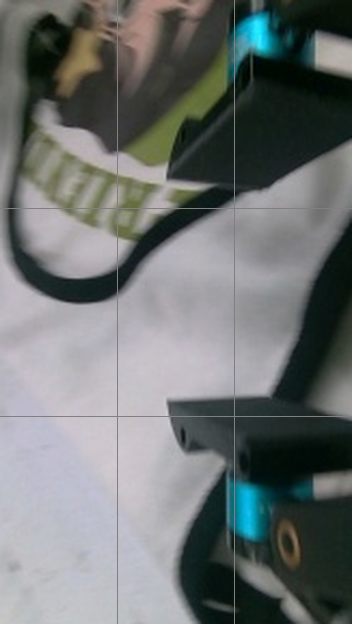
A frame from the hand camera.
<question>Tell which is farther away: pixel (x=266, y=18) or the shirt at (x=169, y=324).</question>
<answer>The shirt at (x=169, y=324)</answer>
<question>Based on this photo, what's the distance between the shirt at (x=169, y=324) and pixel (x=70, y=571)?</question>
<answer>9.6 cm</answer>
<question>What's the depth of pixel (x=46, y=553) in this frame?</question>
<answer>17.7 cm</answer>
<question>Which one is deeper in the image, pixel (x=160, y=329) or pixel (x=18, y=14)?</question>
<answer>Pixel (x=18, y=14)</answer>
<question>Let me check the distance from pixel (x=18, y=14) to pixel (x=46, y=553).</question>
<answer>31.8 cm</answer>
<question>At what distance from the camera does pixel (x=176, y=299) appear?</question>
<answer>16.2 cm</answer>
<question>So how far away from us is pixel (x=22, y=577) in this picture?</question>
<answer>18.3 cm</answer>
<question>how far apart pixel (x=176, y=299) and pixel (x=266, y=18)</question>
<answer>9.6 cm</answer>
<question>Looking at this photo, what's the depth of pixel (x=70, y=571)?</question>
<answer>16.6 cm</answer>
